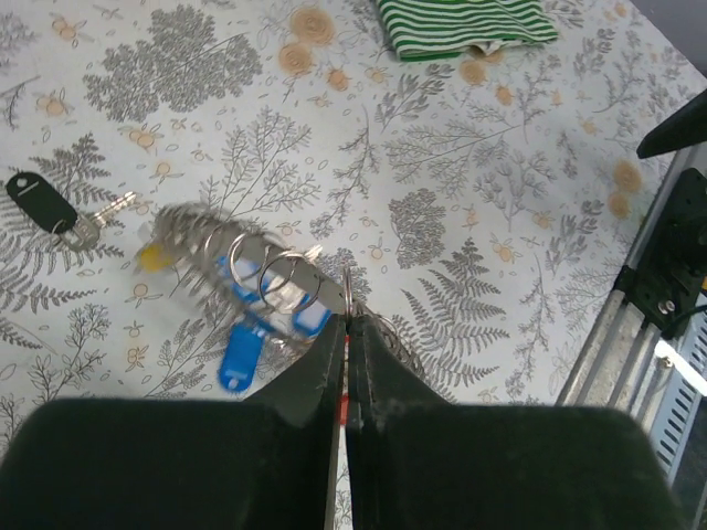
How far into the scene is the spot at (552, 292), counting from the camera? 38.6 cm
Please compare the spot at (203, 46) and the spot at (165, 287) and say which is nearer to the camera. the spot at (165, 287)
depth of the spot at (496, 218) 38.5 cm
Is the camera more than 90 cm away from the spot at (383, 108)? no
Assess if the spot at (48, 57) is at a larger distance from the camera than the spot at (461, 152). no
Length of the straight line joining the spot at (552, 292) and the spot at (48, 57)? 43.6 cm
